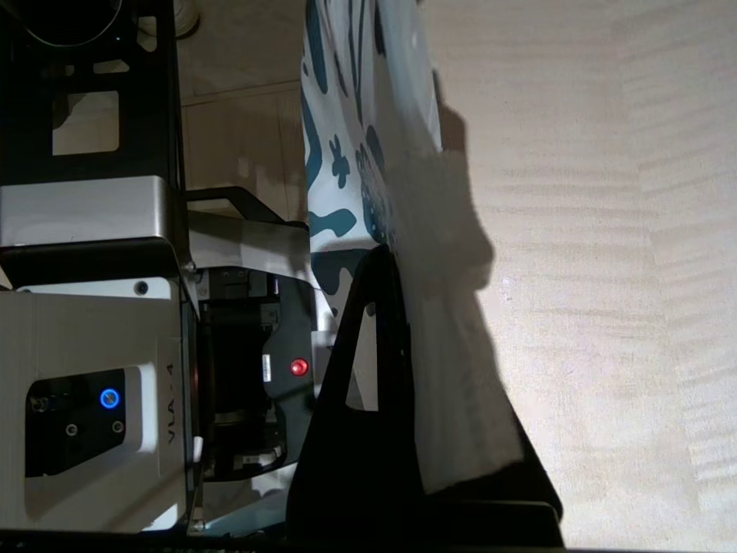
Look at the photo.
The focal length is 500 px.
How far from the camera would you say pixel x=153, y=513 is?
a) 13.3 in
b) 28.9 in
a

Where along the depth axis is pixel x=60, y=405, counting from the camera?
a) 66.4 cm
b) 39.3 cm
b

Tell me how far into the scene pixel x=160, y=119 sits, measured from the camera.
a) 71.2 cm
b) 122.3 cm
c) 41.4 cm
c

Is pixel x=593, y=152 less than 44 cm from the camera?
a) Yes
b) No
a

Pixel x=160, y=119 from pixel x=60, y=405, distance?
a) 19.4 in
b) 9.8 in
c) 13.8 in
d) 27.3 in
b

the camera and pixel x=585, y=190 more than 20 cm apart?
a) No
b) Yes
b

